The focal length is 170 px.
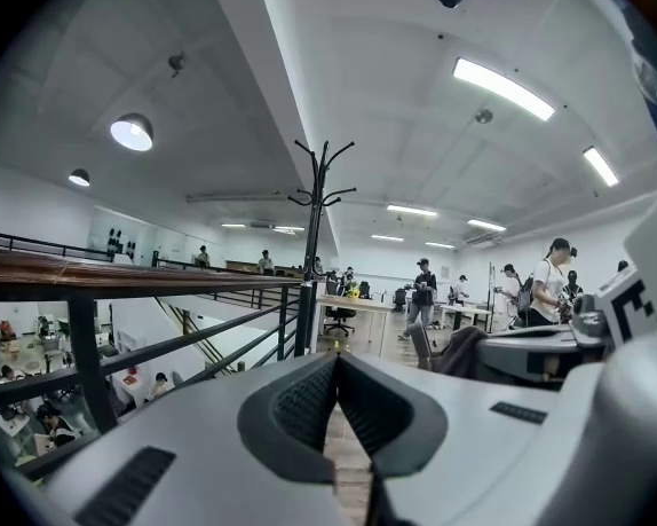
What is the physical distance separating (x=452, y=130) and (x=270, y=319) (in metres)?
4.977

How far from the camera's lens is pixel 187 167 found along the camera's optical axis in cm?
346.9

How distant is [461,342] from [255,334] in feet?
13.885

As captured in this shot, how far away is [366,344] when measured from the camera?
2729 mm

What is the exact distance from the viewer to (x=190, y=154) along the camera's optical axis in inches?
117.76

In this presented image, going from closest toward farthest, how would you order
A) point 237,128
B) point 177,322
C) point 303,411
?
1. point 303,411
2. point 237,128
3. point 177,322

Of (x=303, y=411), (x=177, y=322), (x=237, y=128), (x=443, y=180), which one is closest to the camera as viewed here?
(x=303, y=411)

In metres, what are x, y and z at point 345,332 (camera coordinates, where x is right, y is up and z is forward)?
(0.318, -1.356, 3.185)

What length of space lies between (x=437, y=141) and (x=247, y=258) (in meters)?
5.735

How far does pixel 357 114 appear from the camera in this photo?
217.5 cm

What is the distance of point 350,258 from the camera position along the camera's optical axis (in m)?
5.537

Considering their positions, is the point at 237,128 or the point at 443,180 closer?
the point at 237,128

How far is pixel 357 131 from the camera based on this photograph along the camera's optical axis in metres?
2.514

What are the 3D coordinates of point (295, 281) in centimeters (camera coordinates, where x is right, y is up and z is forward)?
(-31.6, -17.6, 164.8)

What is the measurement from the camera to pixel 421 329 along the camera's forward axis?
0.192 meters

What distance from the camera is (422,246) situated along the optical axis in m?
5.406

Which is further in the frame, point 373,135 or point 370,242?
point 370,242

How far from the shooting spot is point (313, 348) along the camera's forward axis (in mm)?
2102

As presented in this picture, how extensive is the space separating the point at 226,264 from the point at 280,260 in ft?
6.366

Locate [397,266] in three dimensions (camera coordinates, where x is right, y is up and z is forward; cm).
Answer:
(224.7, -10.3, 536.3)

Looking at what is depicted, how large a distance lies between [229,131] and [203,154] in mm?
1125

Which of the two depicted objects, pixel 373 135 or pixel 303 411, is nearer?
pixel 303 411

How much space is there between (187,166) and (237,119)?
234.5 cm
